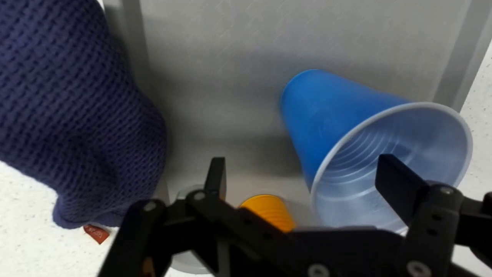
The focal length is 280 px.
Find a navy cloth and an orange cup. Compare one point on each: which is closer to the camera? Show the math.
Navy cloth: pixel (82, 129), depth ≈ 15.9 cm
Orange cup: pixel (265, 205), depth ≈ 28.7 cm
Depths: 15.9 < 28.7
Answer: navy cloth
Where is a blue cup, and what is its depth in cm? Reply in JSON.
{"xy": [351, 122], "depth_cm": 13.2}
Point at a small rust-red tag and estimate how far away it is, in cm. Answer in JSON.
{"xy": [96, 232], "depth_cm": 28.4}
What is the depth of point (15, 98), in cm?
13.5
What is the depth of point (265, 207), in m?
0.284
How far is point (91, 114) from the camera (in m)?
0.157
